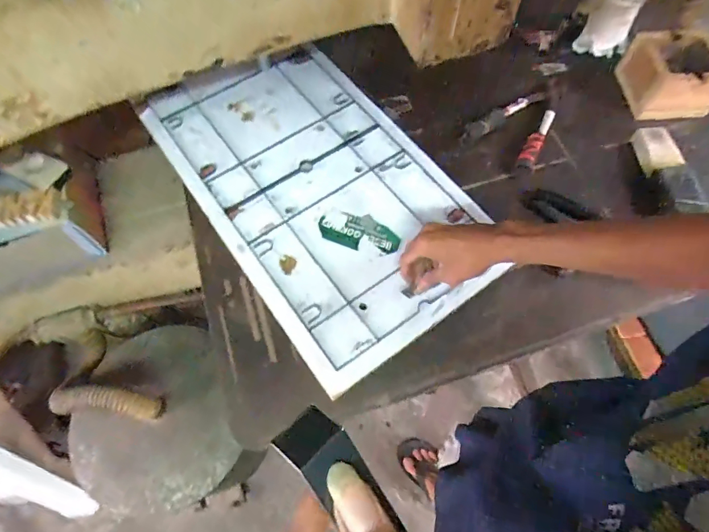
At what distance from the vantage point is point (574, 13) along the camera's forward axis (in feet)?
2.214

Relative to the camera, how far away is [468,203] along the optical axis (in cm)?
64.5

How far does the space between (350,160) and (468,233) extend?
10.75 inches

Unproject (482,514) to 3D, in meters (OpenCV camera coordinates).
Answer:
(0.117, 0.226, 0.387)

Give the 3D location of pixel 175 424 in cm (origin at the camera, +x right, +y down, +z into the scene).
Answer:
(-37.4, 33.1, 88.6)

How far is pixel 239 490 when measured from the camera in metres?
1.176

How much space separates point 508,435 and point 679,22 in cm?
196.1

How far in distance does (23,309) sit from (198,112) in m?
0.586

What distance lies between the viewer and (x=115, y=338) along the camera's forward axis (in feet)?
3.181

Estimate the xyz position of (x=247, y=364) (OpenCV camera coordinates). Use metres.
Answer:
(-0.139, 0.129, 0.552)

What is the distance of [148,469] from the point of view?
861mm

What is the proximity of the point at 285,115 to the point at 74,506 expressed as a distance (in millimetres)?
1180

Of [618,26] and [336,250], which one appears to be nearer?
[336,250]

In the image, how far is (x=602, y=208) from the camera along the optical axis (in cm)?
69.0

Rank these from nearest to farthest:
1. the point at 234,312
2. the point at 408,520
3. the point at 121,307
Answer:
1. the point at 234,312
2. the point at 121,307
3. the point at 408,520

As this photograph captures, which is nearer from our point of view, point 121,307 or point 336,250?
point 336,250

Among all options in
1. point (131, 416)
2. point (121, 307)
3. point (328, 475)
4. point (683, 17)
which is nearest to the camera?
point (328, 475)

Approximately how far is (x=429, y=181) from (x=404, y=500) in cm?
93.0

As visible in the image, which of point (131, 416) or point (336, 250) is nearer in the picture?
point (336, 250)

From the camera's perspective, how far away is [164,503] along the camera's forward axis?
85.4 centimetres

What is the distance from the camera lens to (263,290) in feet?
1.952

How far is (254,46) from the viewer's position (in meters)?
0.544
